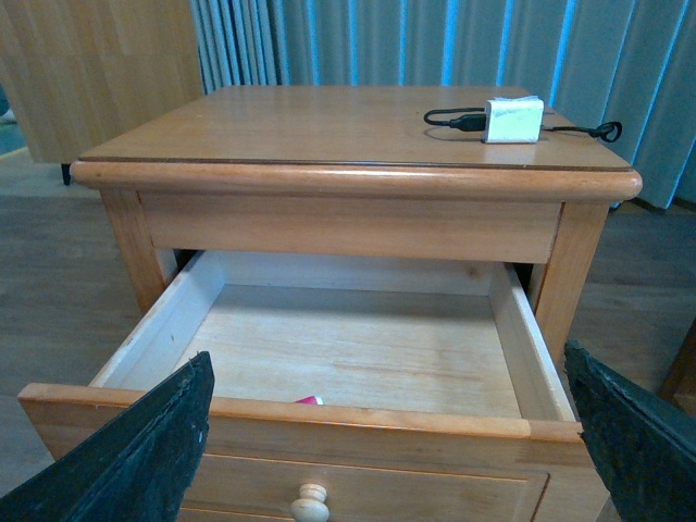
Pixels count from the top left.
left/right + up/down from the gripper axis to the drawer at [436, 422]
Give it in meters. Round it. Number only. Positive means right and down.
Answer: (+0.04, +0.13)
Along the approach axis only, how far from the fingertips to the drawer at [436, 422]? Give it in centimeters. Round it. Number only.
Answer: 10
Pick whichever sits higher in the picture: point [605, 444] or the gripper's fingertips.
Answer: the gripper's fingertips
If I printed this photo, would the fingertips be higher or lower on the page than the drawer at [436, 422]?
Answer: higher
